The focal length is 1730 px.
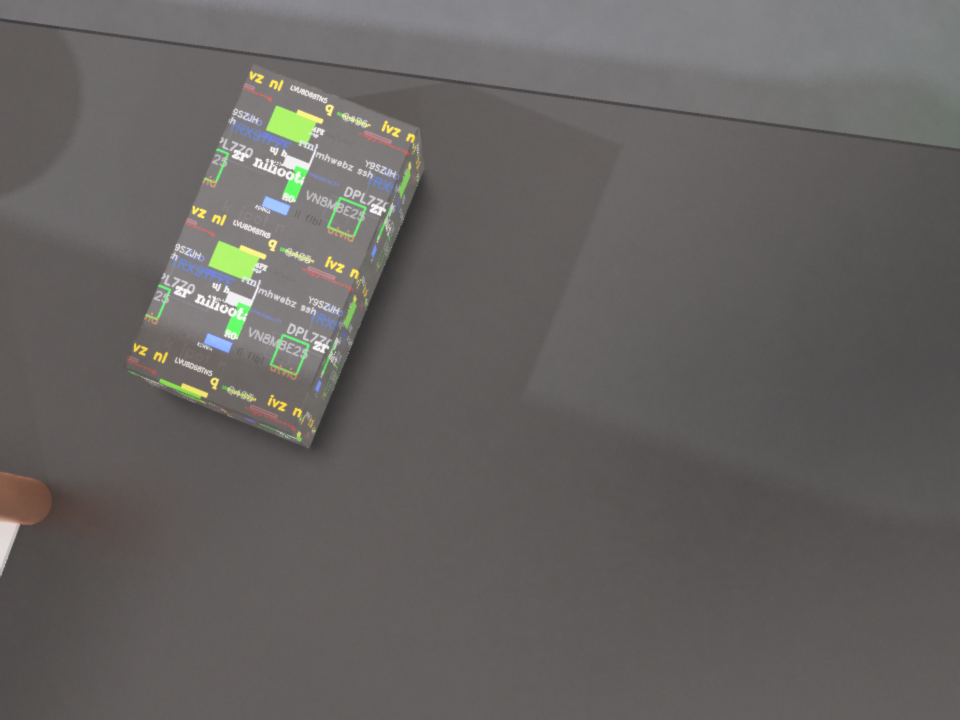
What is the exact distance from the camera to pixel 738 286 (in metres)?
0.73

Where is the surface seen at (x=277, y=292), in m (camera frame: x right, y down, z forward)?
(-0.077, -0.026, 0.663)

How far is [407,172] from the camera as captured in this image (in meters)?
0.69

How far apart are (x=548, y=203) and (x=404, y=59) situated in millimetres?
675

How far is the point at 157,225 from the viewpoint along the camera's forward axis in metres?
0.74

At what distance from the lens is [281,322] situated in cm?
66.1

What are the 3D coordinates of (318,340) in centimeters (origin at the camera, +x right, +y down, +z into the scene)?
(-6.2, -0.7, 66.1)

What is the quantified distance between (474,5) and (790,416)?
74.3 centimetres

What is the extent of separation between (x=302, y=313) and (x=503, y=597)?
0.492ft

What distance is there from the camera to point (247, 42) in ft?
4.54

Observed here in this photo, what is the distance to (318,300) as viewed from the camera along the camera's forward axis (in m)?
0.66

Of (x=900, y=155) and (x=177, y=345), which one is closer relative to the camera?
(x=177, y=345)

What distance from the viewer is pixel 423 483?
723 mm

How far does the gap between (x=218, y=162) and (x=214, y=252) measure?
0.116 feet

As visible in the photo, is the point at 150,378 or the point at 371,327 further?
the point at 371,327

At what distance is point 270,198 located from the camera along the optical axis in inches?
26.27

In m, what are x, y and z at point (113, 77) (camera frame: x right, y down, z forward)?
(-0.157, -0.121, 0.744)

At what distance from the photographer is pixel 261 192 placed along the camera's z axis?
0.67 meters

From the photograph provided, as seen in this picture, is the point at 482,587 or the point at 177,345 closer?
the point at 177,345

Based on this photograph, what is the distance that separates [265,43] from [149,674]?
774 mm

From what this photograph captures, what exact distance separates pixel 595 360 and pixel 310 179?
0.15m
